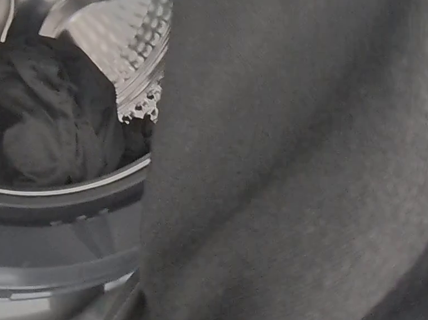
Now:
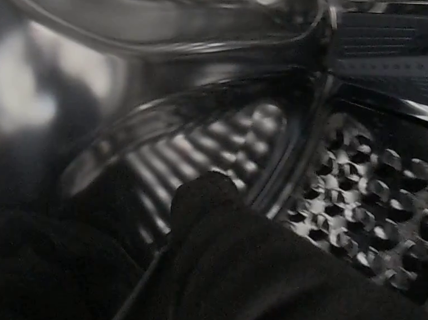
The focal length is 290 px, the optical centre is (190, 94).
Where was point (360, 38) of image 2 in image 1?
out of view
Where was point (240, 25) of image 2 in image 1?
out of view
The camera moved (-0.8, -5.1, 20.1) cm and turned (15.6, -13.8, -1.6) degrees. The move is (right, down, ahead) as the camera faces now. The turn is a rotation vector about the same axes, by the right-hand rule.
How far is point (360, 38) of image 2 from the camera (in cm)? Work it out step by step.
In image 1: out of view, so can't triangulate
Depth by eye: about 21.9 cm
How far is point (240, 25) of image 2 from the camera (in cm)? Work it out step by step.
In image 1: out of view, so can't triangulate
Depth by eye: about 22.8 cm
